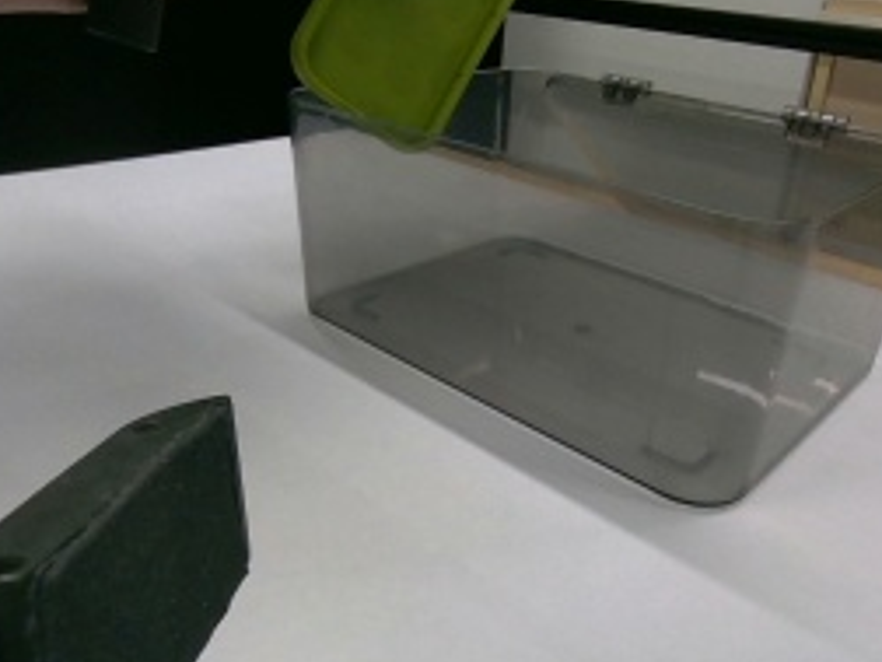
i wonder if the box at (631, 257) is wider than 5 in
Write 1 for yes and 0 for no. 1
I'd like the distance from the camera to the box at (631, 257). about 9.0 in
